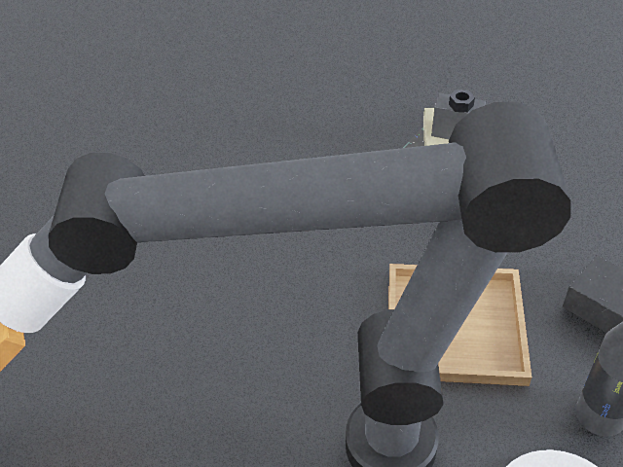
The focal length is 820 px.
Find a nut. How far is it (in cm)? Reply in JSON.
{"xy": [461, 100], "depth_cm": 121.7}
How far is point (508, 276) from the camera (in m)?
1.119
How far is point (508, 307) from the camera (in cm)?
109.4
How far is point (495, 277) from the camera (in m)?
1.122
